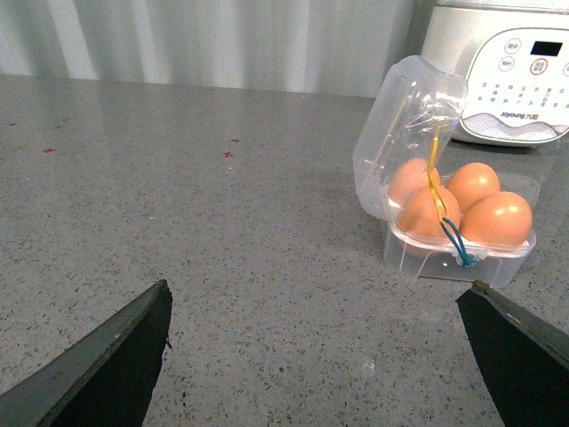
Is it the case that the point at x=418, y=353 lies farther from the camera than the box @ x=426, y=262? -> no
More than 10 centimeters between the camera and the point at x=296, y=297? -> yes
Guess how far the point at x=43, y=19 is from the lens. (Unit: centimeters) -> Depth: 67.9 centimeters.
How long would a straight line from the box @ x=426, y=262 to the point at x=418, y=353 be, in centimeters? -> Close to 7.0 centimeters.
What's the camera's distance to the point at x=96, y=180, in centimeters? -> The camera is 36.0 centimeters from the point at x=96, y=180.
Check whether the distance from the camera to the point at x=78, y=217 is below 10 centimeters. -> no
